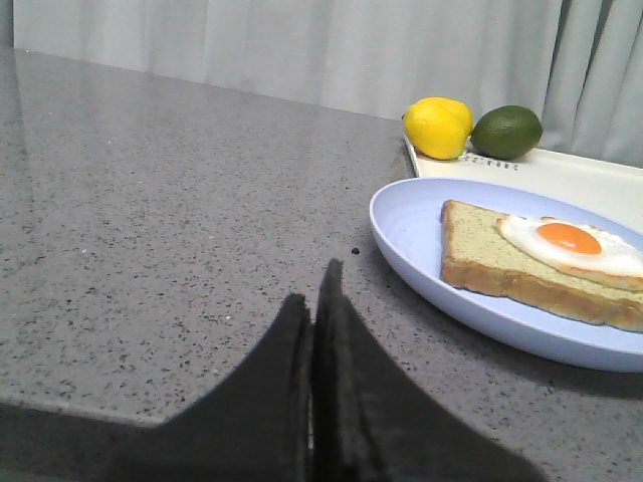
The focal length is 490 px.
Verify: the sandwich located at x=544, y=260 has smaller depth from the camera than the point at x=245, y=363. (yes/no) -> No.
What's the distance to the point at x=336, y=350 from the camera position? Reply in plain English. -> Relative to the camera, the point at x=336, y=350 sits at a depth of 9.3 cm.
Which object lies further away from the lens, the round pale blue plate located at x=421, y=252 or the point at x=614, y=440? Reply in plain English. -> Comparing the point at x=614, y=440 and the round pale blue plate located at x=421, y=252, the more distant object is the round pale blue plate located at x=421, y=252.
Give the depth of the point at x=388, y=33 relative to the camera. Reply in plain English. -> The point at x=388, y=33 is at a depth of 72.9 cm.
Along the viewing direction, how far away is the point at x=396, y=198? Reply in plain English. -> The estimated depth of the point at x=396, y=198 from the camera is 38.4 cm.
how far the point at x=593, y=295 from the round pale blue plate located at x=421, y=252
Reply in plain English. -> The 3D distance between the point at x=593, y=295 and the round pale blue plate located at x=421, y=252 comes to 10.6 cm.
